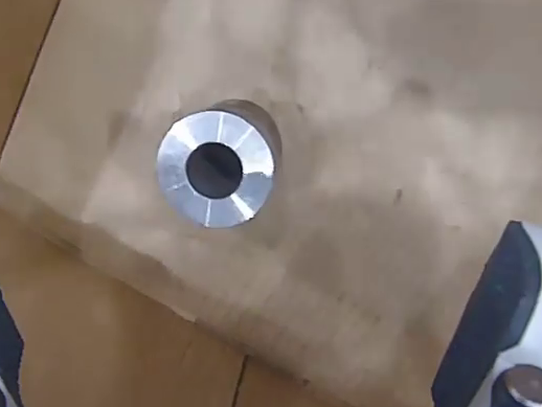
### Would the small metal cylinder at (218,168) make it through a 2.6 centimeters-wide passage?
no

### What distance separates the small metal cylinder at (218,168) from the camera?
In camera coordinates, the small metal cylinder at (218,168) has a depth of 17.4 centimeters.

